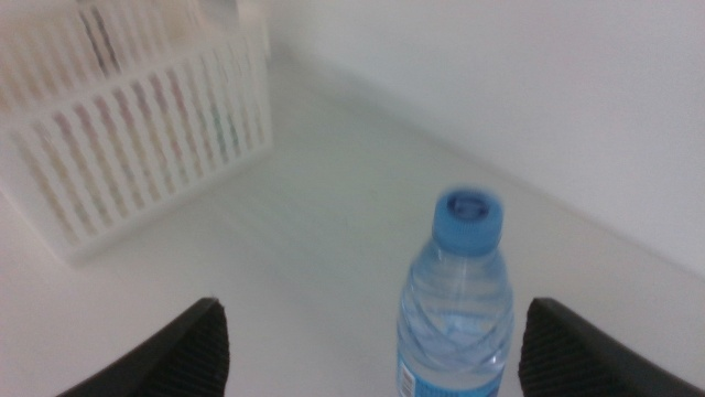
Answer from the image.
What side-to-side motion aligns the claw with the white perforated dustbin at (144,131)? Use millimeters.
Left 182 millimeters.
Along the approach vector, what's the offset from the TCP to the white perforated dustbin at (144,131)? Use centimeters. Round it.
31 centimeters.
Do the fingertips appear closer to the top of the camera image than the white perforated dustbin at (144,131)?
No.
